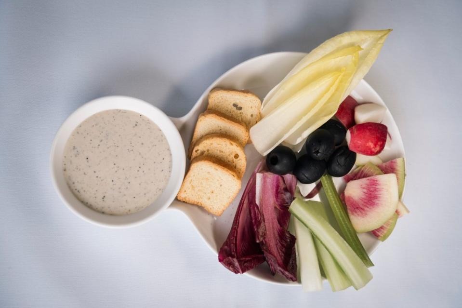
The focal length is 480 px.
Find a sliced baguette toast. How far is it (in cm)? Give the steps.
Location: (209, 185)
Opposite edges: (184, 179), (238, 192)
Size in the image = √((238 − 184)² + (192 − 179)²) = 56 px
Real size ≈ 4.9 cm
Distance = focal length × real size / size in the image = 480 × 4.9 / 56 = 42.0 cm
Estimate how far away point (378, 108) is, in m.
0.431
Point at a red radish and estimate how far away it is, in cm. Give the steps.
Location: (371, 201)
Opposite edges: (353, 227), (391, 174)
Size in the image = √((391 − 353)² + (227 − 174)²) = 65 px
Real size ≈ 5.8 cm
Distance = focal length × real size / size in the image = 480 × 5.8 / 65 = 42.8 cm
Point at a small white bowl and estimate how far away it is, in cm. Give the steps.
Location: (127, 106)
Opposite edges: (51, 174), (183, 148)
Size in the image = √((183 − 51)² + (174 − 148)²) = 135 px
Real size ≈ 11.0 cm
Distance = focal length × real size / size in the image = 480 × 11.0 / 135 = 39.1 cm
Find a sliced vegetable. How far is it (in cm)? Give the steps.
Location: (345, 40)
Opposite edges: (263, 101), (390, 31)
Size in the image = √((390 − 263)² + (101 − 31)²) = 145 px
Real size ≈ 12.6 cm
Distance = focal length × real size / size in the image = 480 × 12.6 / 145 = 41.7 cm
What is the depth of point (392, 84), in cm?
47.9
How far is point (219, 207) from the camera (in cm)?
43.1
